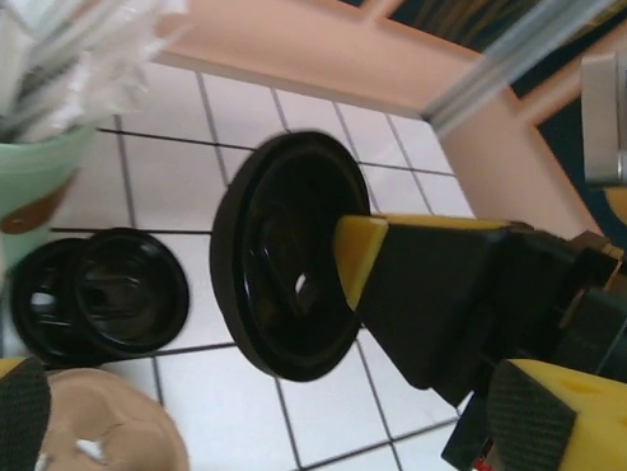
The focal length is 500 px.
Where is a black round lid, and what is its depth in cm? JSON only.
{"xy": [291, 322], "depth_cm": 19.3}
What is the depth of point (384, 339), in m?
0.176
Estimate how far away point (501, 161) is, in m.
0.737
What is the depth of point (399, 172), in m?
0.658
